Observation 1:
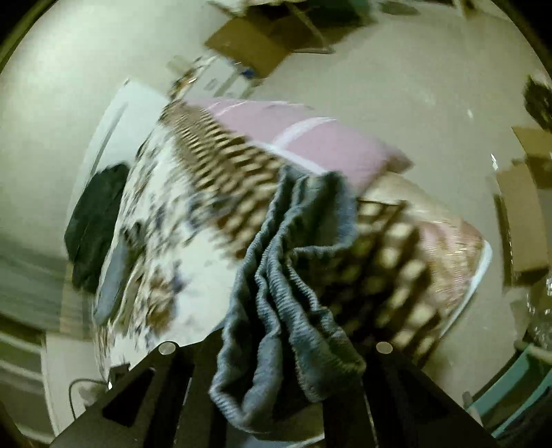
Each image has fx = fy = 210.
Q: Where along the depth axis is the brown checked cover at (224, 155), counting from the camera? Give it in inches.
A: 14.5
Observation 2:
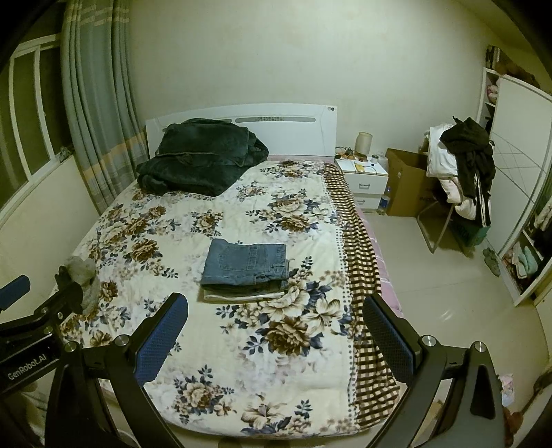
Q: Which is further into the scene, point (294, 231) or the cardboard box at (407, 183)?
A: cardboard box at (407, 183)
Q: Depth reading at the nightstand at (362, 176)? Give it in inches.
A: 63.3
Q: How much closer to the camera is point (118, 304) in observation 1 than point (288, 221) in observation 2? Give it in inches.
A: 21.9
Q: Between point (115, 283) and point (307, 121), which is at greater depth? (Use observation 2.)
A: point (307, 121)
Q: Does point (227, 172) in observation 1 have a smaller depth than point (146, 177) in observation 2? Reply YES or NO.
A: YES
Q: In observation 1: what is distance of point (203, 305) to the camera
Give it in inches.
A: 12.0
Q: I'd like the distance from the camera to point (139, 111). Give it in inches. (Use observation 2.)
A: 59.5
